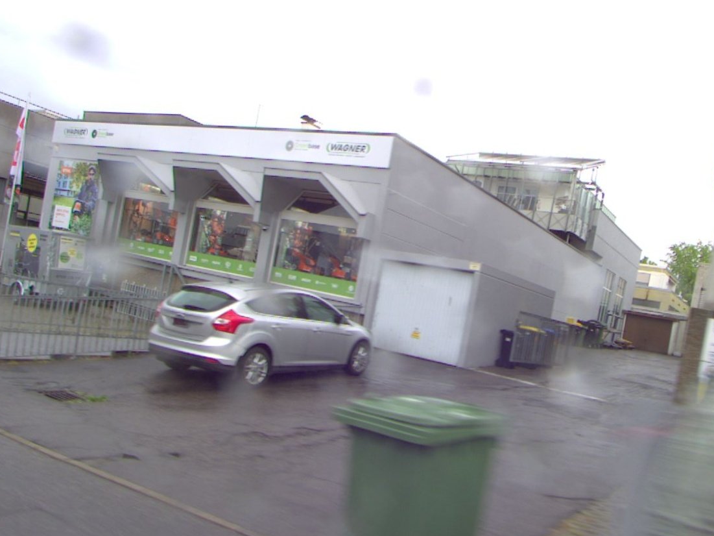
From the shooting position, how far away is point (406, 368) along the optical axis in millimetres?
13568

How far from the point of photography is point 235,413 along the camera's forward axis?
8.02 meters

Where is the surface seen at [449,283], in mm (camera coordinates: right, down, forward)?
(2228, 374, 15310)

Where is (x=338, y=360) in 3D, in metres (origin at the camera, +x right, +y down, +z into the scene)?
(-0.31, 1.54, 11.01)

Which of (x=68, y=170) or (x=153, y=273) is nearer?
(x=153, y=273)

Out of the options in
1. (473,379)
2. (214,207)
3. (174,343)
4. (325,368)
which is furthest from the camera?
(214,207)

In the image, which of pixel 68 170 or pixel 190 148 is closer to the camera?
pixel 190 148

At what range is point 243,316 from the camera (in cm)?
930

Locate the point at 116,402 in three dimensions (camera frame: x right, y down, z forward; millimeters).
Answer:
(-2973, 1621, 8130)

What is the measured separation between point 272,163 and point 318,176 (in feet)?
10.4

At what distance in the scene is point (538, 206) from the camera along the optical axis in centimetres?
3653

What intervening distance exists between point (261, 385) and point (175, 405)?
1.56 m

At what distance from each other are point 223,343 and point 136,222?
16.3 meters

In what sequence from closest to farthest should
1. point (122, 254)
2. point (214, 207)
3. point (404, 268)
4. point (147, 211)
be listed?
1. point (404, 268)
2. point (214, 207)
3. point (122, 254)
4. point (147, 211)

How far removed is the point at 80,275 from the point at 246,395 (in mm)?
14094

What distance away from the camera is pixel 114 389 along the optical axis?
888 cm

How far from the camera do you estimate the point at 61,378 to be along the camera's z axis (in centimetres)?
898

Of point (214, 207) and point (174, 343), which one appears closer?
point (174, 343)

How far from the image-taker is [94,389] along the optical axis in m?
8.77

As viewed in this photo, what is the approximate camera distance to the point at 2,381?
8.35 meters

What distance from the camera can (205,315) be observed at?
358 inches

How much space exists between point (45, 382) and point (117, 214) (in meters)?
15.1

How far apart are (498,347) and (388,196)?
4.68 metres
